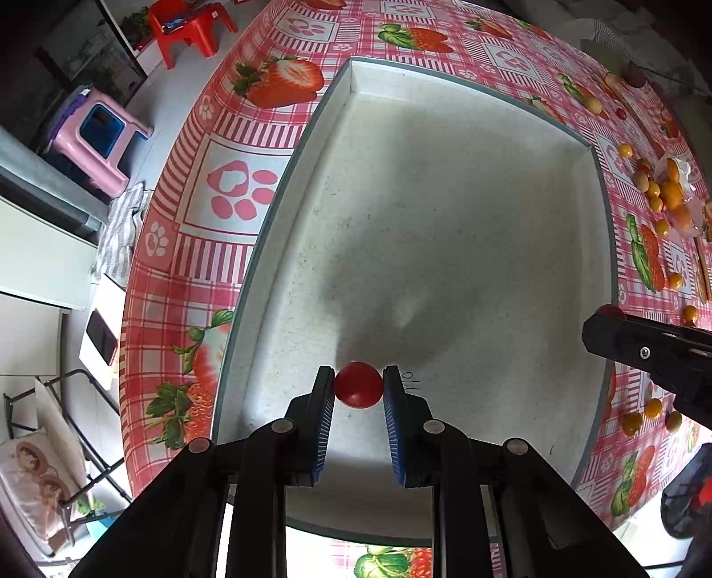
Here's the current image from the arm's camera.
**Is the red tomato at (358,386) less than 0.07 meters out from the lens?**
No.

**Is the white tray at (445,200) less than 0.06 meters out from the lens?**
No.

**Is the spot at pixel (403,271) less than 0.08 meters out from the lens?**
No.

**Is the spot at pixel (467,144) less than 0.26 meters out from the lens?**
Yes.

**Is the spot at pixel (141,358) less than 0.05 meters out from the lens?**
No.

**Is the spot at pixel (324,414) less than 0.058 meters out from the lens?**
No.

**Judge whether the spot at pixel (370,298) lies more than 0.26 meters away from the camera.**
No.

